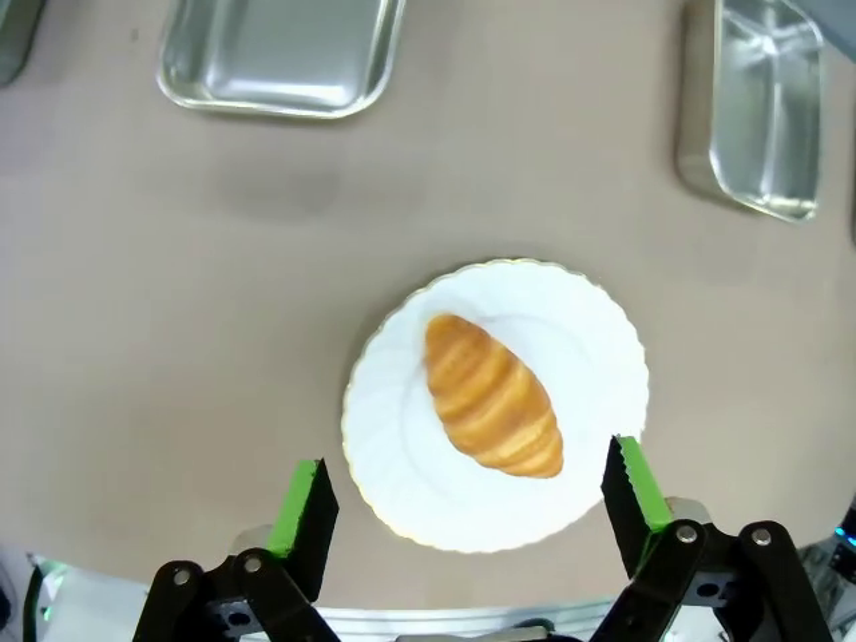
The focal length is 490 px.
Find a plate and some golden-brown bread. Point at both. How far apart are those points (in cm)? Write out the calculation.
Plate: at (430, 491), depth: about 33.8 cm
Golden-brown bread: at (491, 404), depth: about 29.0 cm
Difference across the image: about 8.1 cm
Depth difference = 33.8 - 29.0 = 4.8 cm
Total distance = sqrt(difference across the image^2 + depth difference^2) = sqrt(8.1^2 + 4.8^2) = 9.4 cm
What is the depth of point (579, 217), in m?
0.32
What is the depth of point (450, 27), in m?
0.27
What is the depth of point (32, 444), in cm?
28.9
